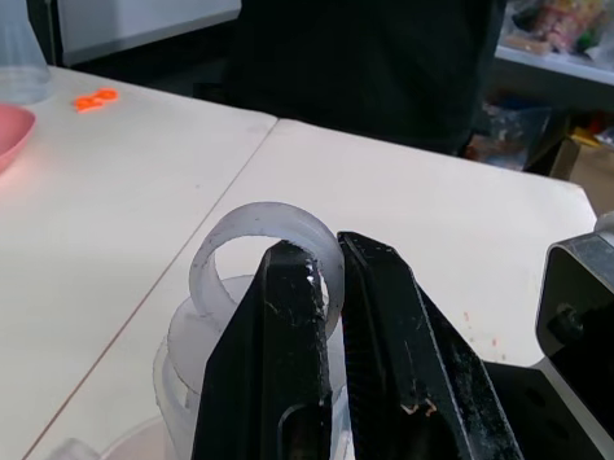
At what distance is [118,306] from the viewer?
361 millimetres

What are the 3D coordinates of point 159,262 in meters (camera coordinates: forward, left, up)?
(0.408, 0.119, -0.026)

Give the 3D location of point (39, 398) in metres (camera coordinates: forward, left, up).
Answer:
(0.294, 0.158, -0.100)

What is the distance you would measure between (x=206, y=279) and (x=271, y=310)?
0.105 ft

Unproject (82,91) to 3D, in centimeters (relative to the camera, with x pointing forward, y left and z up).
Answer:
(65.1, 29.7, 18.4)

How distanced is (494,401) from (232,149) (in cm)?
55.4

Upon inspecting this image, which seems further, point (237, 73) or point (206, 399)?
point (237, 73)

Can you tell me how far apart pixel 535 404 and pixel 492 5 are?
2.347 ft

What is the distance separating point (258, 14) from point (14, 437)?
66.0 cm

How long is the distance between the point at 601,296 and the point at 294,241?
0.252 feet

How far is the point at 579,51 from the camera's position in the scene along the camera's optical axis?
1.455 metres

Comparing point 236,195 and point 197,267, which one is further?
point 236,195

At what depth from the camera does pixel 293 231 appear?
0.287 feet

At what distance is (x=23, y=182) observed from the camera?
18.40 inches

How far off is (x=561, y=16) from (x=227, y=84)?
1136mm

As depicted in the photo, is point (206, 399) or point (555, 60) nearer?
point (206, 399)

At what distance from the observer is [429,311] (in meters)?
0.078

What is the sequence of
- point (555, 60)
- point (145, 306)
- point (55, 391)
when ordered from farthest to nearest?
point (555, 60) → point (145, 306) → point (55, 391)

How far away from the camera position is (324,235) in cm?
9.0

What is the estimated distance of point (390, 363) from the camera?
0.215ft

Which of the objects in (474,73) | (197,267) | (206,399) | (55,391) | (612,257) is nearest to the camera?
(206,399)

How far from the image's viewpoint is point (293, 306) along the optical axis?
73 mm

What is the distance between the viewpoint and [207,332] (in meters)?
0.101
